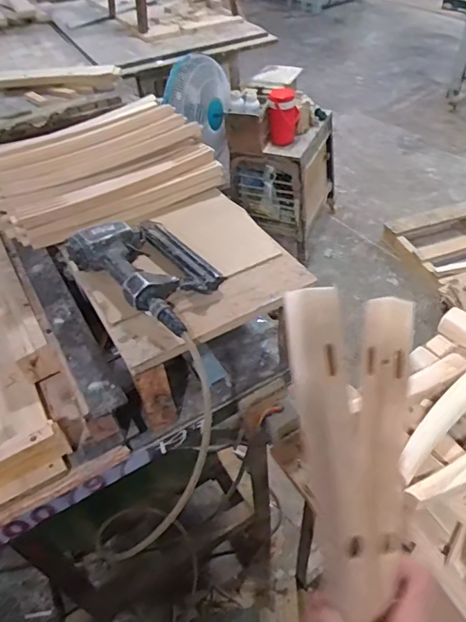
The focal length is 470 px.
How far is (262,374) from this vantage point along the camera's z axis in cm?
92.0

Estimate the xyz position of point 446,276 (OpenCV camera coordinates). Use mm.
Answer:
(973, -161, 2099)

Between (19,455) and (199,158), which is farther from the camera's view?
(199,158)

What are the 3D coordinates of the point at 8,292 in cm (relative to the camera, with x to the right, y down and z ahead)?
(-42.9, -3.6, 93.4)

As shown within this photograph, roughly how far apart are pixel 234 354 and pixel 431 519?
0.444m

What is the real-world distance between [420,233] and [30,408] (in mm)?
2108

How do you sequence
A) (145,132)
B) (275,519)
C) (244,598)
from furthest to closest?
(275,519)
(244,598)
(145,132)

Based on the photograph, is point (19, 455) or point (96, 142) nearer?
point (19, 455)

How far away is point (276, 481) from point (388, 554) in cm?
111.4

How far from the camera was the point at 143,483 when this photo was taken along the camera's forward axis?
4.683 ft

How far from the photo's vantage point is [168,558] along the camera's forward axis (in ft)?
4.355

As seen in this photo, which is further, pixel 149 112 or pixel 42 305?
pixel 149 112

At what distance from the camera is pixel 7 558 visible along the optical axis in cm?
145.3

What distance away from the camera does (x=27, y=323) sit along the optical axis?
2.830ft

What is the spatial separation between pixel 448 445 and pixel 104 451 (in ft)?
1.726

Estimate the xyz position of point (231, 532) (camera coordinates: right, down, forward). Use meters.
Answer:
(-0.002, 0.618, 1.330)

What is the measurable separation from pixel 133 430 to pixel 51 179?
1.595 ft

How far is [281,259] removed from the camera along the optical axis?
835 millimetres

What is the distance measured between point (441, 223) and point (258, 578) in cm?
182.8

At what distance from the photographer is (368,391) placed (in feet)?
1.446

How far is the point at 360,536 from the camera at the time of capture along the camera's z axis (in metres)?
0.405

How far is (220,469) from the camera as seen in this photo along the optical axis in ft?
4.939

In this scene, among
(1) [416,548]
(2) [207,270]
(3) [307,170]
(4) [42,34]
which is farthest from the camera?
(4) [42,34]
